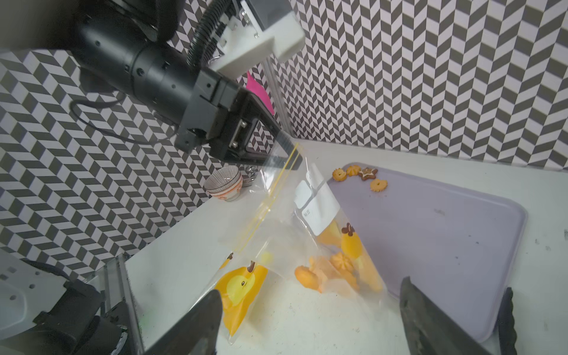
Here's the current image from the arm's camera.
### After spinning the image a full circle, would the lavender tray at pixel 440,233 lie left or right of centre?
right

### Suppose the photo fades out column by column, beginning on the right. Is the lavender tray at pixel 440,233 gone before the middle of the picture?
yes

